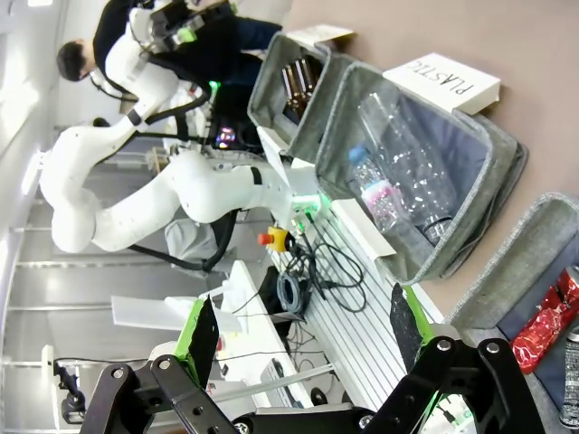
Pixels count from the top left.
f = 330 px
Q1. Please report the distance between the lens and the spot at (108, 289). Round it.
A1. 302 centimeters

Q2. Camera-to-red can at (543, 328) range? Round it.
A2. 27 centimeters

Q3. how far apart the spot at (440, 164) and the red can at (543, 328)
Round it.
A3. 27 centimeters

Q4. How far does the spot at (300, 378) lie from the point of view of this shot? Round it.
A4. 82 centimeters

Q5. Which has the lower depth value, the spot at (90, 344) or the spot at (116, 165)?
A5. the spot at (90, 344)

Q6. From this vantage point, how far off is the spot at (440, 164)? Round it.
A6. 44 centimeters

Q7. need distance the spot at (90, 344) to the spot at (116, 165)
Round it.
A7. 280 centimeters

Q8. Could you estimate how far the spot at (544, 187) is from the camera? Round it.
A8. 31 centimeters

